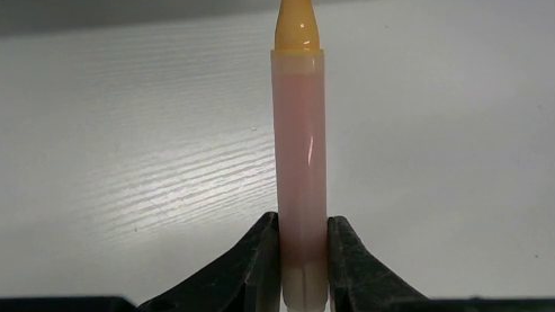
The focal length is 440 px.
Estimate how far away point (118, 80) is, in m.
0.260
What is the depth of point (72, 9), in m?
0.264
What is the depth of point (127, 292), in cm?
22.0
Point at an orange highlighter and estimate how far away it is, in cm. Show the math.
Location: (298, 56)
Endpoints: (275, 135), (325, 134)
Apparent size = sqrt((325 - 275)^2 + (135 - 134)^2) = 50 px
Real size ≈ 1.3 cm
Depth = focal length * real size / apparent size = 440 * 1.3 / 50 = 11.4 cm
